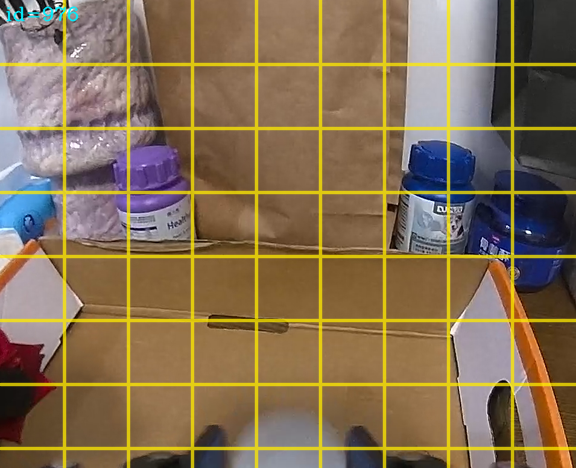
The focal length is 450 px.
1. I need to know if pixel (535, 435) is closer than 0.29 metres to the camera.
Yes.
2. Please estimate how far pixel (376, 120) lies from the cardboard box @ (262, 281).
0.144 metres.
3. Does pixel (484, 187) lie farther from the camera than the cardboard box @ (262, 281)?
Yes.
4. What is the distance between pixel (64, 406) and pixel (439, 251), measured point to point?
0.307 metres.
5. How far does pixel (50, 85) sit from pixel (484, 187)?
0.376 metres.
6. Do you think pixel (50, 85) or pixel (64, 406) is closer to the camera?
Pixel (64, 406).
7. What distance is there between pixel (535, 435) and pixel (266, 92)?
0.281 metres.
